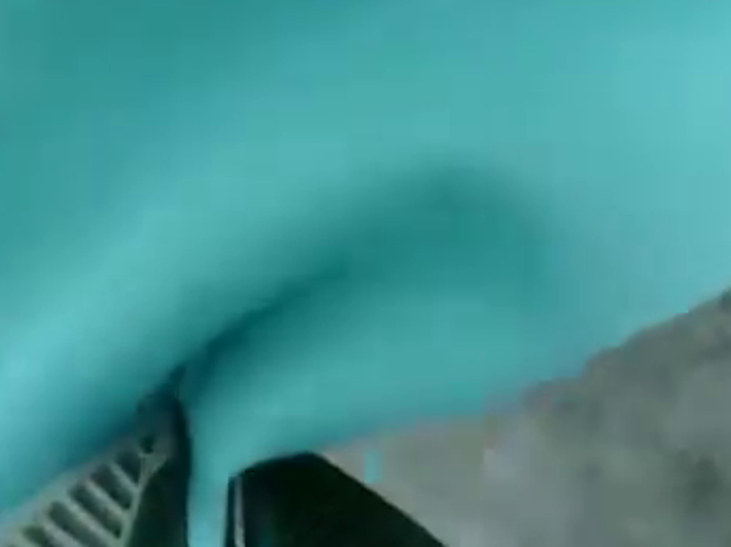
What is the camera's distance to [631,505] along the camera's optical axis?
0.135 m

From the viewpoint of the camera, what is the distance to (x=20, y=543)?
9.5 cm

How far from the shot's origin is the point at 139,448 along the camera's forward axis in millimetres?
114

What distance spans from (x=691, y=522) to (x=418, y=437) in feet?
0.130

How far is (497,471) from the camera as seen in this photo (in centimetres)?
13.3

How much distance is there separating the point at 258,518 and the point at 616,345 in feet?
0.163

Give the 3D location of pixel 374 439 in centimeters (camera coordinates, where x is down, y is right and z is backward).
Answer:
(2.2, 0.1, -12.7)

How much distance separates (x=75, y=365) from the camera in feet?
0.388

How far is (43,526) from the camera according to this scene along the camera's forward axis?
98 millimetres

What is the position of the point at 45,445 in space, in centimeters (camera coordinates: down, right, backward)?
(2.3, -4.2, -12.2)

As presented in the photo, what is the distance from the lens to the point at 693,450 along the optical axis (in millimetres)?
132

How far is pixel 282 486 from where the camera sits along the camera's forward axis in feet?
0.371

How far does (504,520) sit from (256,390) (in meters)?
0.042

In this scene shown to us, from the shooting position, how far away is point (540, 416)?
0.130 metres

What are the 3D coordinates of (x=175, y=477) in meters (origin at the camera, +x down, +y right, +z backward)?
(0.025, -0.023, -0.114)
